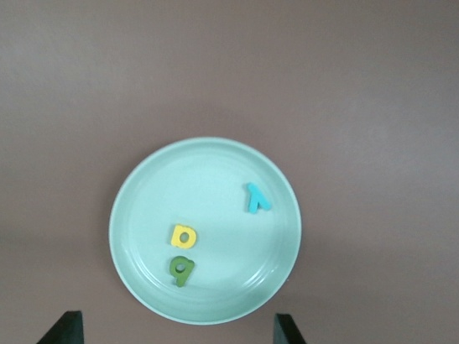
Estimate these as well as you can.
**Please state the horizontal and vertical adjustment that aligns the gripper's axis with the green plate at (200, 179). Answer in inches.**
It's 0.4 in to the right and 2.5 in up.

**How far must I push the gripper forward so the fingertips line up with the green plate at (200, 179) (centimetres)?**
Close to 19.0 cm.

